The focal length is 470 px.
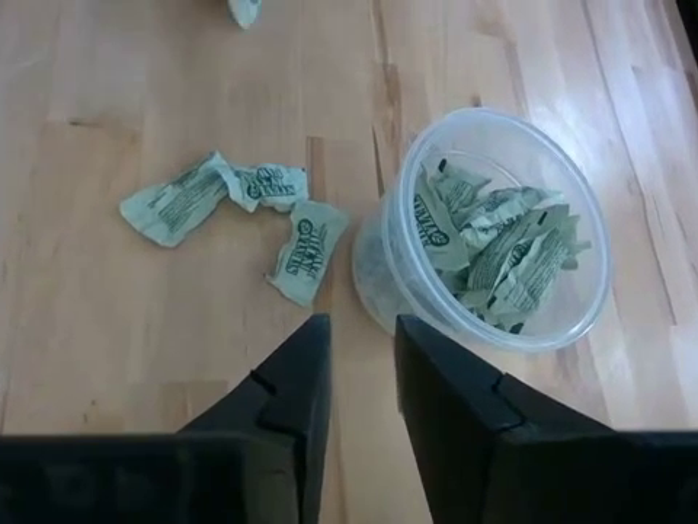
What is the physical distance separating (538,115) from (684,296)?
17.2cm

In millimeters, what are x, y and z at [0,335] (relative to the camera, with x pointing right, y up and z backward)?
(-142, -30, -186)

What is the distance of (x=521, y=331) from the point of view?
0.202 metres

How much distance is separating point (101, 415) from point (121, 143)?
127mm

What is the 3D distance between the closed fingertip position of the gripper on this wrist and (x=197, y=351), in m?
0.132

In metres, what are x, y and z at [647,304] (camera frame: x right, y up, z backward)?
(0.211, -0.030, -0.342)

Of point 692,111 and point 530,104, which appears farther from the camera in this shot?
point 692,111

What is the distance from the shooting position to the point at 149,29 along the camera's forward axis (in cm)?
25.1

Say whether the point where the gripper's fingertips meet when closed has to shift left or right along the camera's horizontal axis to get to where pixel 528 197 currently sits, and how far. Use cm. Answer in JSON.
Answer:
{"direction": "right", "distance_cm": 7.3}

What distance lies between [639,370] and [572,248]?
6.18 inches

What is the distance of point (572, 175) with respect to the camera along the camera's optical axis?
223 mm

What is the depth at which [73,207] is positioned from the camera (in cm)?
21.1

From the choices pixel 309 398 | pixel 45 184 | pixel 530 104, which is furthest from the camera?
pixel 530 104

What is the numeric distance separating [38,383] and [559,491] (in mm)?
204

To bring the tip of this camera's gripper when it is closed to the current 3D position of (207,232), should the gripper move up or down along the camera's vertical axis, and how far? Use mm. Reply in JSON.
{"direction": "up", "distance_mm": 33}

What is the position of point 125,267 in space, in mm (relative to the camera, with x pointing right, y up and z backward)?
(-102, -2, -213)

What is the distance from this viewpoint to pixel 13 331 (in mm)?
188

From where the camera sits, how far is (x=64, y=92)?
8.81 inches

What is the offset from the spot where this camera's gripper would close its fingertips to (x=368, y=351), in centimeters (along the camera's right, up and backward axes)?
(0.4, -2.9, -13.9)

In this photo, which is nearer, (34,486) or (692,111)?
(34,486)

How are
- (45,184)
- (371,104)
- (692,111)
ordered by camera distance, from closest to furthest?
(45,184) < (371,104) < (692,111)

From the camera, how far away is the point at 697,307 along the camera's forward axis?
36.2 centimetres

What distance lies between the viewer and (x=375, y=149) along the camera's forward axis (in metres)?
0.288

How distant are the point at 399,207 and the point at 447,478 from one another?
4.77 inches

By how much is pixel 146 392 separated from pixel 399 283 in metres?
0.119

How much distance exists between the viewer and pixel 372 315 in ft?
0.829
